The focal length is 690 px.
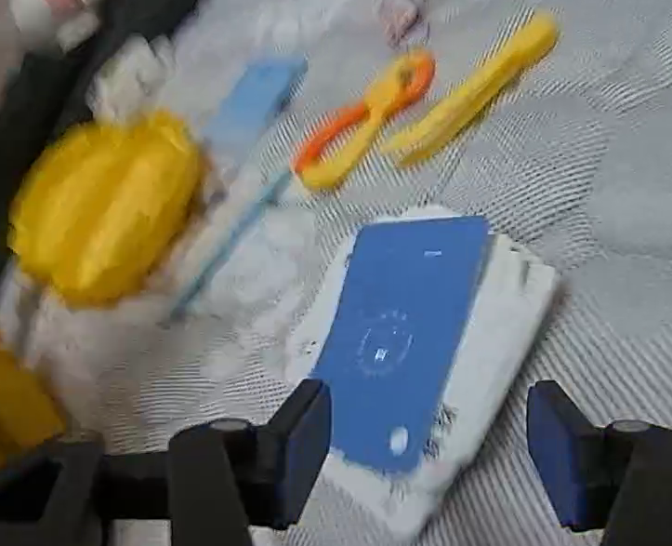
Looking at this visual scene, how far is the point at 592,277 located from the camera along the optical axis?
21.3 centimetres

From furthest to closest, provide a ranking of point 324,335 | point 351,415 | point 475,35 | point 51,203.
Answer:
1. point 51,203
2. point 475,35
3. point 324,335
4. point 351,415

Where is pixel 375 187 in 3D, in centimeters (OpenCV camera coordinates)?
(1.8, -4.0, 32.4)

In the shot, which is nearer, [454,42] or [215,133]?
[454,42]

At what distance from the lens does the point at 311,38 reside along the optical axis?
0.471 meters

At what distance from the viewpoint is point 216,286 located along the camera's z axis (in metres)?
0.377

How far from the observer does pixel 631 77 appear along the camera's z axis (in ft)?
0.792

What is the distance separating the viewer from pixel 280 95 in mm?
442

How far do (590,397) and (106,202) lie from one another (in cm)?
47.7

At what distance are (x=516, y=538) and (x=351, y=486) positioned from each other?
0.219 feet

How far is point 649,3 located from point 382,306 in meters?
0.169

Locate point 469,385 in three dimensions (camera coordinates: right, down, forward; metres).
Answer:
(0.042, 0.036, 0.214)

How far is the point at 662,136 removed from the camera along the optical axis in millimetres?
219

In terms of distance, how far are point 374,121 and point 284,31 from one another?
0.692 feet

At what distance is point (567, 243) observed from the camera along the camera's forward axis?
22.7 centimetres

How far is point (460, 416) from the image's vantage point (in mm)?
210

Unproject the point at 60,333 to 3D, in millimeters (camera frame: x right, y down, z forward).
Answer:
(-218, 49, 516)

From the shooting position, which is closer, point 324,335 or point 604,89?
point 604,89

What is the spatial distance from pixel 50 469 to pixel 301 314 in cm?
22.8

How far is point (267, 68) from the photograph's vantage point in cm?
48.4

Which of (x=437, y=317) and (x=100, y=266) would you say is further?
(x=100, y=266)

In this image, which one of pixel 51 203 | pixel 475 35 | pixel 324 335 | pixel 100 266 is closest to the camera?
pixel 324 335

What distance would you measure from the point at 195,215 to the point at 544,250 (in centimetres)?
26.8
